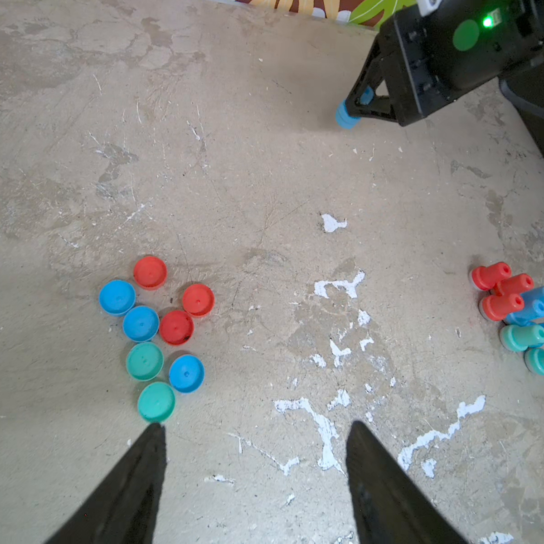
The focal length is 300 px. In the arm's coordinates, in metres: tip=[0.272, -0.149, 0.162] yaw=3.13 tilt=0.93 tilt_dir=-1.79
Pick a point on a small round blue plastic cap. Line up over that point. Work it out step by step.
Small round blue plastic cap: at (186, 371)
Spot straight below the gripper: (205, 427)
Gap right in the picture ≈ -0.018 m
Gap up in the picture ≈ 0.036 m
Picture right, in the arm's axes = (cos(yaw), sin(yaw)) = (cos(3.13), sin(3.13)) = (-1.000, 0.012)
Picture up, in the arm's axes = (-sin(yaw), cos(yaw)) = (-0.012, -1.000)
Move = gap right × picture right + gap up × picture up = -0.018 × (-1.000, 0.012) + 0.036 × (-0.012, -1.000) = (0.018, -0.036) m
Target = tip + move = (0.272, -0.149) + (0.018, -0.036) = (0.290, -0.185) m
Length of the move = √(0.018² + (-0.036)²) = 0.040 m
Lined up already (within 0.02 m)? 0.040 ≥ 0.02, so no
